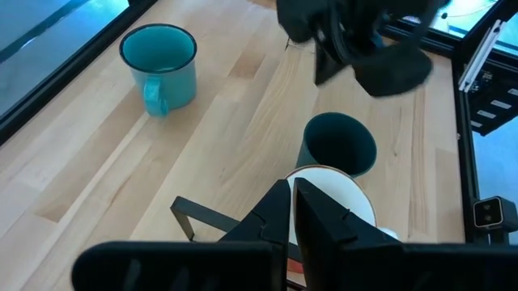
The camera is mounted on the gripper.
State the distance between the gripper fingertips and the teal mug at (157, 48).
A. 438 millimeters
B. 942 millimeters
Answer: A. 438 millimeters
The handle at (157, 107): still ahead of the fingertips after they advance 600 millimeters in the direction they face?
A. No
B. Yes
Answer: A. No
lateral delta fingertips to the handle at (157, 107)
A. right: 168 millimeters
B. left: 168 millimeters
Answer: B. left: 168 millimeters
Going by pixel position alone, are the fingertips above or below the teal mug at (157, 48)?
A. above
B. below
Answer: B. below
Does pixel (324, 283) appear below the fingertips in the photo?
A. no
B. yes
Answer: B. yes
